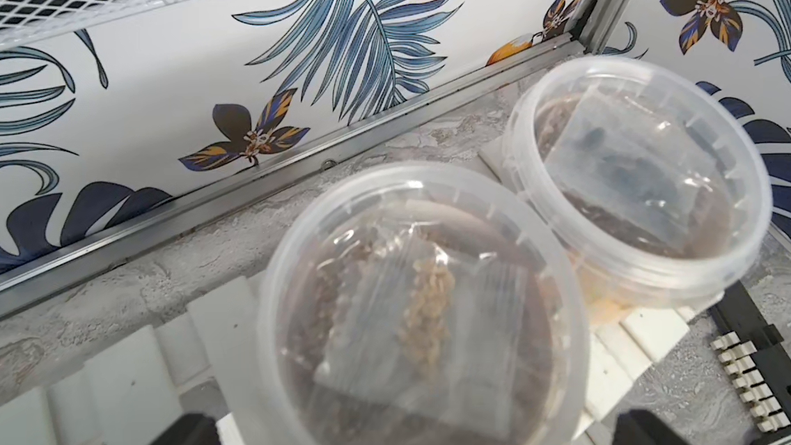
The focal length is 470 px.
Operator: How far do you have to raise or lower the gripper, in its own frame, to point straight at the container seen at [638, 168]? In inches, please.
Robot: It's 1.3 inches up in the gripper's frame.
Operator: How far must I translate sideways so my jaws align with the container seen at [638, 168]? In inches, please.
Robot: 2.4 inches right.
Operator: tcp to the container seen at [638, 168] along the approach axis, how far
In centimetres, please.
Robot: Something like 5.2 centimetres.
